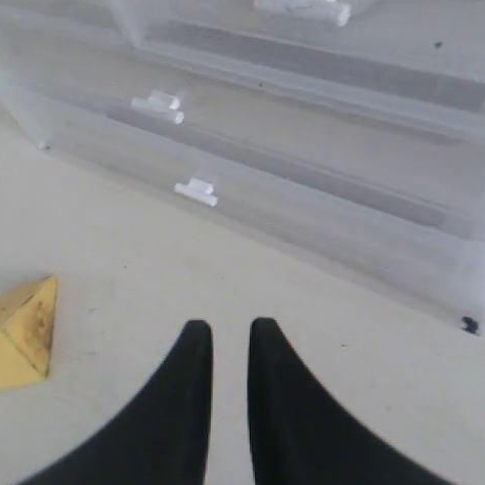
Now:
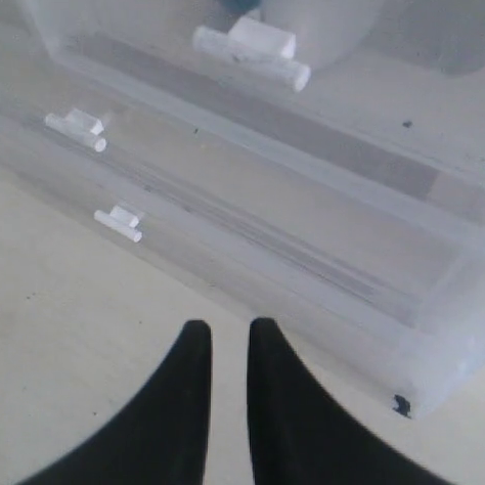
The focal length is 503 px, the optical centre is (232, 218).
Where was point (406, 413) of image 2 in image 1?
[475, 331]
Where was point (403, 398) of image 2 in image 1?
[471, 319]
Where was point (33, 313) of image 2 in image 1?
[130, 279]
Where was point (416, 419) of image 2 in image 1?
[484, 334]
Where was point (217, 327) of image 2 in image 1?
[291, 276]
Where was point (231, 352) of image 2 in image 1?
[307, 296]
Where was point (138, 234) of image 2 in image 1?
[214, 199]
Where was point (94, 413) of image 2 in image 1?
hidden
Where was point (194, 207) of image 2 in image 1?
[262, 163]
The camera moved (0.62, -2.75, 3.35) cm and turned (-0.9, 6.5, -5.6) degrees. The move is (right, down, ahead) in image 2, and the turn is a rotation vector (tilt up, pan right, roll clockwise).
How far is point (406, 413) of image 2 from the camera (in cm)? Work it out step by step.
In image 1: (475, 331)
Lens distortion: small
Without the rotation = (475, 331) rotated by (0.9, -6.5, 5.6) degrees = (396, 337)
Disparity in y = 337 − 413 = -76 px
Pixels from centre = 337 − 218 = 119 px
Depth = (focal length × move down − pixels from centre × move ahead) / disparity = (503 × (-2.75) − 119 × 3.35) / (-76) = (-1383.25 − 398.65) / (-76) = -1781.9 / (-76) = 23.4 cm
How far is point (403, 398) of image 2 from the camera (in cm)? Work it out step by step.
In image 1: (471, 319)
Lens distortion: small
Without the rotation = (471, 319) rotated by (0.9, -6.5, 5.6) degrees = (394, 326)
Disparity in y = 326 − 398 = -72 px
Pixels from centre = 326 − 218 = 108 px
Depth = (focal length × move down − pixels from centre × move ahead) / disparity = (503 × (-2.75) − 108 × 3.35) / (-72) = (-1383.25 − 361.8) / (-72) = -1745.05 / (-72) = 24.2 cm
